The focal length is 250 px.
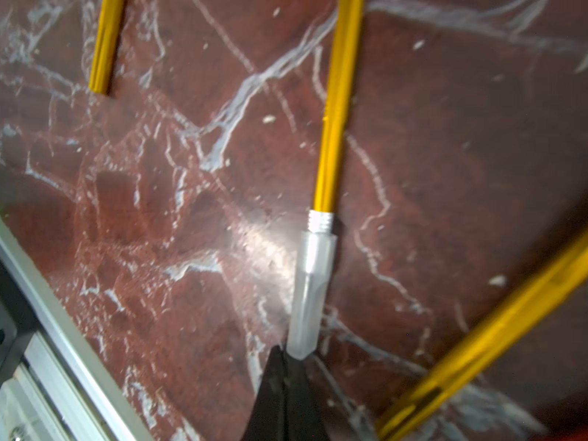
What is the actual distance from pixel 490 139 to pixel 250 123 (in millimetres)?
79

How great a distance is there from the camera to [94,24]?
0.118 m

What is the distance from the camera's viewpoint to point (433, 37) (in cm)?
7.8

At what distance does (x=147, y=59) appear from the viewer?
11.0 centimetres

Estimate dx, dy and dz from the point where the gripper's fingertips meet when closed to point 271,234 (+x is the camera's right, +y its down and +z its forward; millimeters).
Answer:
(-5, -44, 2)

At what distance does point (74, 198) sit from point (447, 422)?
193mm

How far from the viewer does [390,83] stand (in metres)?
0.082

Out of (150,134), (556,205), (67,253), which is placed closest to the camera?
(556,205)

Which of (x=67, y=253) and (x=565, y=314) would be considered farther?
(x=67, y=253)

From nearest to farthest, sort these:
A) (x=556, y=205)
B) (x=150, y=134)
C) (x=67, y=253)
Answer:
(x=556, y=205), (x=150, y=134), (x=67, y=253)

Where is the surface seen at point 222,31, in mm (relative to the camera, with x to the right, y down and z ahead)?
(-29, -71, 98)

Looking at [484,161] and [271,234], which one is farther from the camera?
[271,234]

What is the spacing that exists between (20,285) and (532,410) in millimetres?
254

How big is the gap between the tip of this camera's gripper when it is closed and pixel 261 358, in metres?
0.013

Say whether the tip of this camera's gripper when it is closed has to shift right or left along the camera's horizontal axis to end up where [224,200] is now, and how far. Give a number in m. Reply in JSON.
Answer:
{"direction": "left", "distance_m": 0.025}

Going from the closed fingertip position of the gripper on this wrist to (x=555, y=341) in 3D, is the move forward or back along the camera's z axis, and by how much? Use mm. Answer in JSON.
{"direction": "back", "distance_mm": 20}

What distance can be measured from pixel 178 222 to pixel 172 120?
0.140ft

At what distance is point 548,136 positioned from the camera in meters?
0.072

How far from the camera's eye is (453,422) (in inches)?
3.32

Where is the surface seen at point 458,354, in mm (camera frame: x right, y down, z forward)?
(49, 37, 78)

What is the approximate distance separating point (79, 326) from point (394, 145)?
183mm

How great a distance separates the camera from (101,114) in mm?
120

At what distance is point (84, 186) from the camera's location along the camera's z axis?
12.8cm

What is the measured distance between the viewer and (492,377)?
0.264 feet

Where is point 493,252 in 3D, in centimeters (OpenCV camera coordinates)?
(6.0, 0.9, 7.8)

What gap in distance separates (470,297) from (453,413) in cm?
3.6

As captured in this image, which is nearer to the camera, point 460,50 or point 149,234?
point 460,50
